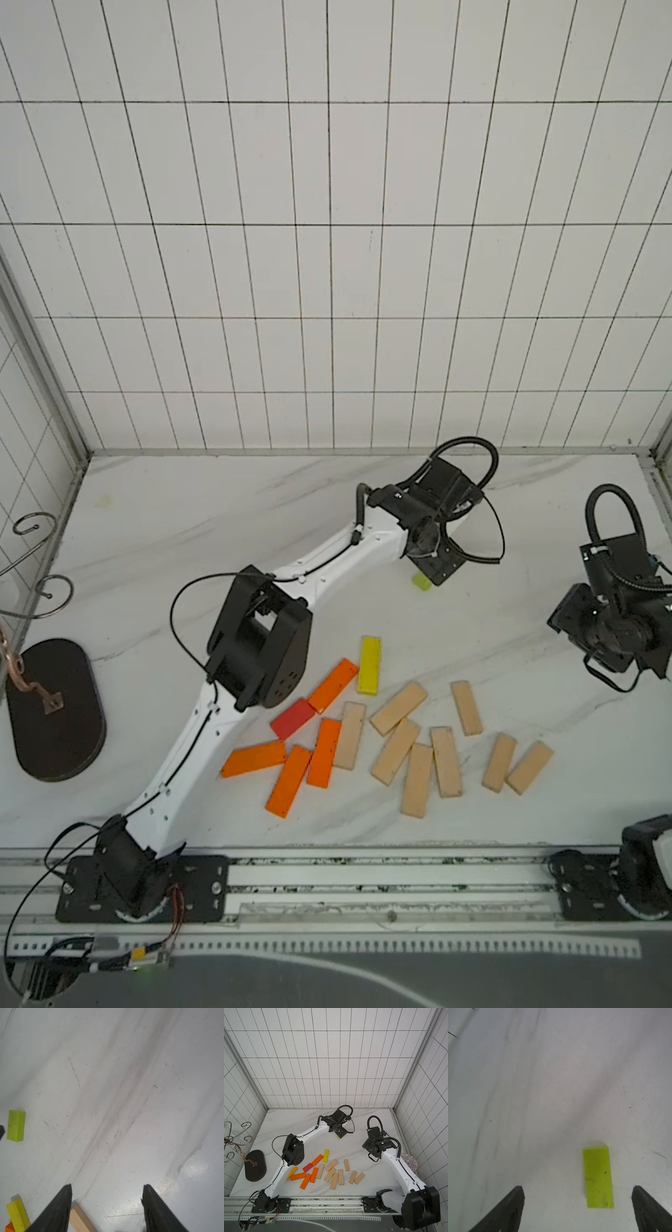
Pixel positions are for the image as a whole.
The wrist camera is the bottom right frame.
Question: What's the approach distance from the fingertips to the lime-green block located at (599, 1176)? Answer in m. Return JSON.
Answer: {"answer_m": 0.032}

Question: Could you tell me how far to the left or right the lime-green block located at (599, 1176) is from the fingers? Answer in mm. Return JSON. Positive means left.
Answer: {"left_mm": -26}

